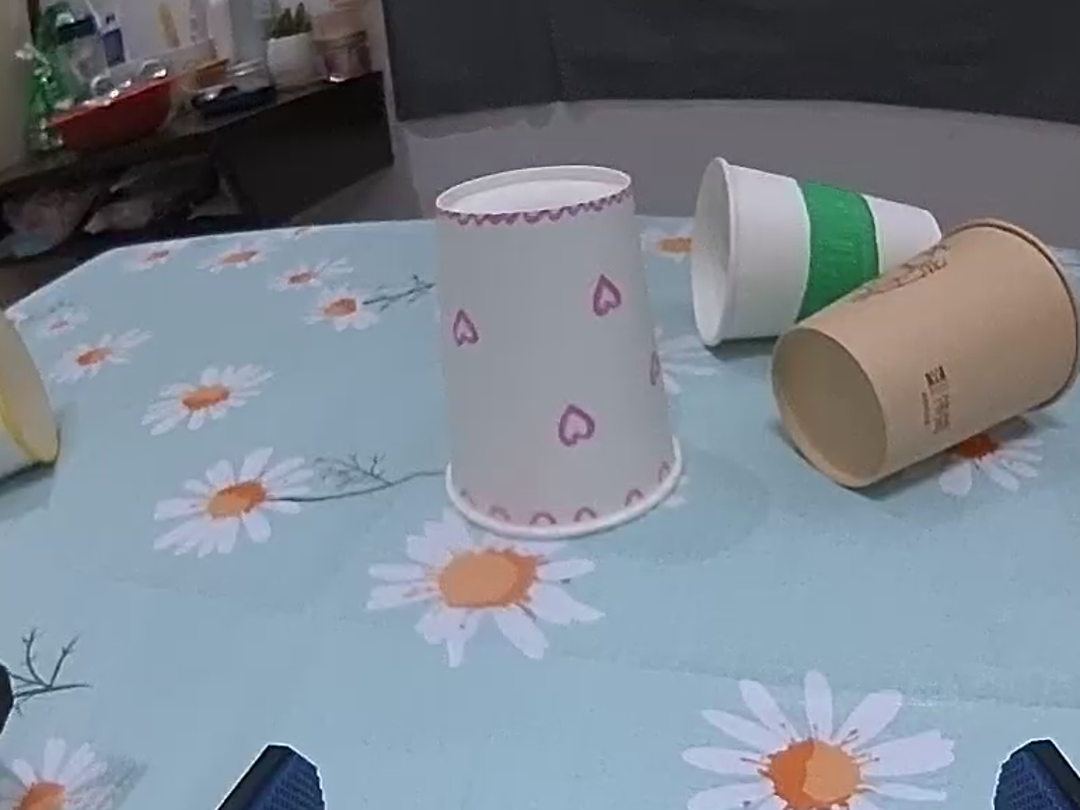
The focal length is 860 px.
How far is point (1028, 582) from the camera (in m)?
0.22
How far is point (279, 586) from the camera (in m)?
0.23
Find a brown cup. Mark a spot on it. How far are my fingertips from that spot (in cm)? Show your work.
Where the fingertips would meet: pixel (655, 754), depth: about 12.9 cm
Brown cup: pixel (965, 338), depth: about 23.5 cm
Forward = object depth - fingertip depth = 23.5 - 12.9 = 10.6 cm
Right of the fingertips: about 9.1 cm
Down from the fingertips: about -8.8 cm
Total distance = sqrt(forward^2 + right^2 + down^2) = sqrt(10.6^2 + 9.1^2 + (-8.8)^2) = 16.5 cm
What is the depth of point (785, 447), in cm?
27.7
